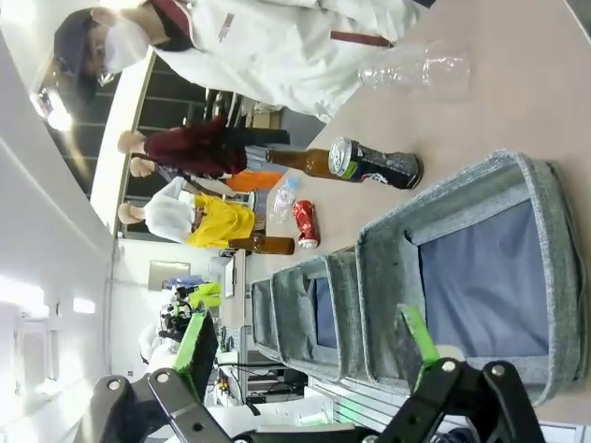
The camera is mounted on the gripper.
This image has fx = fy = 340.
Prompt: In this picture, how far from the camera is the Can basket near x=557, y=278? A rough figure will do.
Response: 21 centimetres

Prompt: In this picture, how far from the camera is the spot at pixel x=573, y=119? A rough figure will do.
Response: 24 centimetres

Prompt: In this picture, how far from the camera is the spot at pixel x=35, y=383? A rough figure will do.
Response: 209 centimetres

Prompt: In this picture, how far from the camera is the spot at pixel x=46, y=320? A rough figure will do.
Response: 255 centimetres

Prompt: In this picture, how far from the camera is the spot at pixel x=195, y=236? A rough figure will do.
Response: 271 centimetres

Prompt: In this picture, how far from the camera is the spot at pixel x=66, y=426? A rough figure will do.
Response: 248 centimetres

